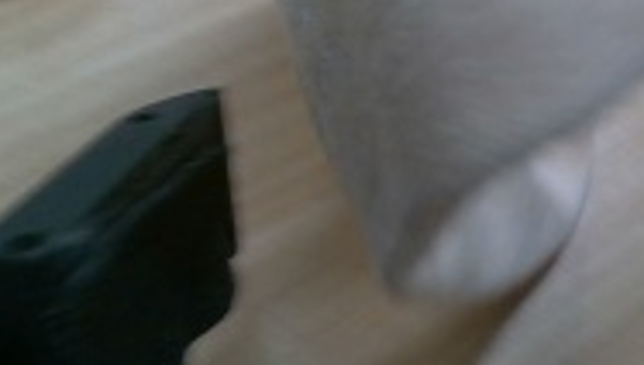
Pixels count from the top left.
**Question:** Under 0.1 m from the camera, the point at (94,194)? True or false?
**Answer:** true

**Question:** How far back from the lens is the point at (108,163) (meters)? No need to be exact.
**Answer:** Around 0.08 m.

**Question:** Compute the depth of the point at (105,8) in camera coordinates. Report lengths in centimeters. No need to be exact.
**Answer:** It's about 15 cm away.

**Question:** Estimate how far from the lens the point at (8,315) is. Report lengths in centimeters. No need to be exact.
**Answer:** 7 cm, roughly.

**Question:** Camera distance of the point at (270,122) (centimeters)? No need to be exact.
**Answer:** About 14 cm.

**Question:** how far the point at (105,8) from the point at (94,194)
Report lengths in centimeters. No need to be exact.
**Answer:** Around 8 cm, point to point.

